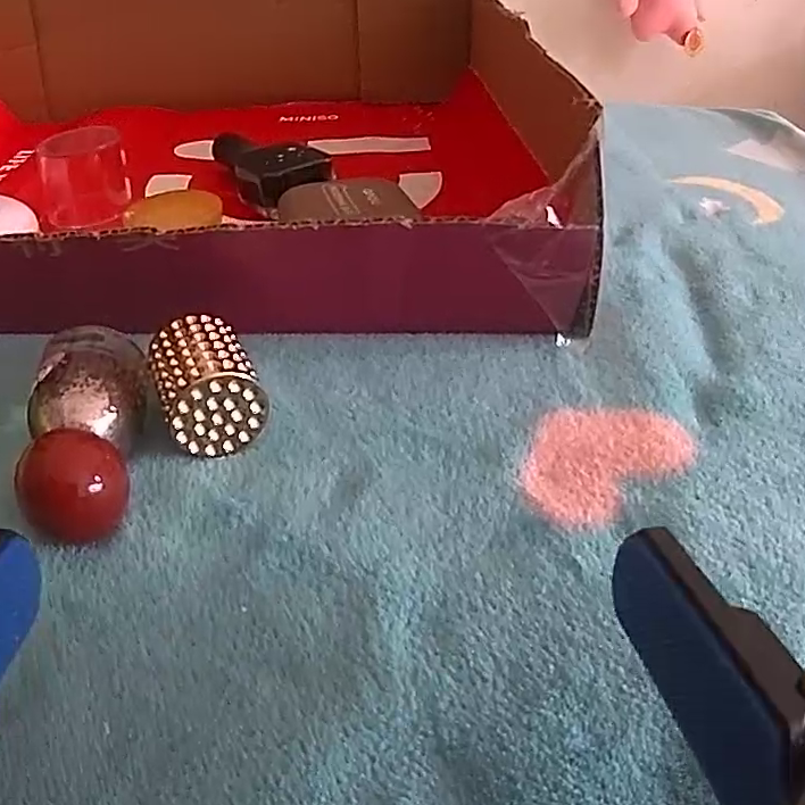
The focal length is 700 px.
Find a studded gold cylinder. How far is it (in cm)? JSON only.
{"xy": [209, 401], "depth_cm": 16.4}
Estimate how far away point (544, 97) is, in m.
0.23
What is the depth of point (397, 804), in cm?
9.6
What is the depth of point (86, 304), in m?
0.21
